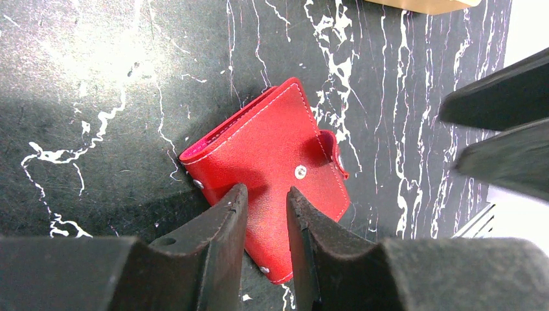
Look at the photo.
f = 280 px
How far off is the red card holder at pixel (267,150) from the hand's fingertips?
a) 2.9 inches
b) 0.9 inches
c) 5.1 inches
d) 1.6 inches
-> b
